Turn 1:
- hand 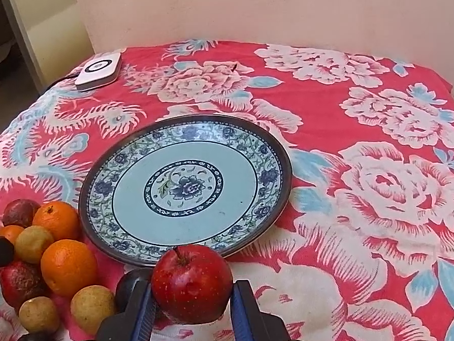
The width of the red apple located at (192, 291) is 30 mm.
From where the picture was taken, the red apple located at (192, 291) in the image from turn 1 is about 107 mm away.
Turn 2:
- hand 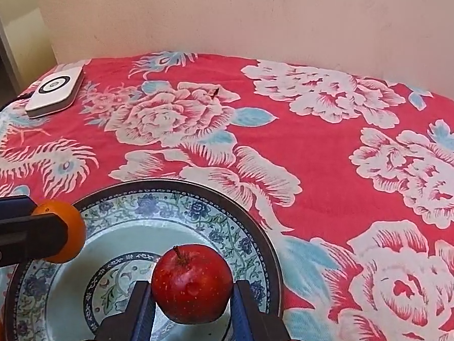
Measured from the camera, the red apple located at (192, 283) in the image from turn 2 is 107 mm away.
